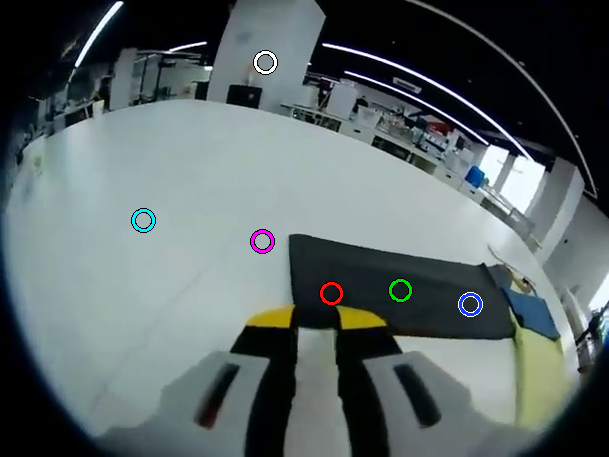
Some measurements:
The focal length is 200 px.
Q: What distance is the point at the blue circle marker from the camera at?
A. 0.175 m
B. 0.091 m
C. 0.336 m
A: A
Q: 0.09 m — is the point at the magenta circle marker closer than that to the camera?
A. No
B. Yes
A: A
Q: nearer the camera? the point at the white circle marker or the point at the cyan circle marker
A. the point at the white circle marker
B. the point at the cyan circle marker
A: B
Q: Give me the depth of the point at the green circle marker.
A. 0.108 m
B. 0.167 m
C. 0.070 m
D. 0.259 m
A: B
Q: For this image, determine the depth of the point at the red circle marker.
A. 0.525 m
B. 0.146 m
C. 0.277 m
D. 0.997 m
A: B
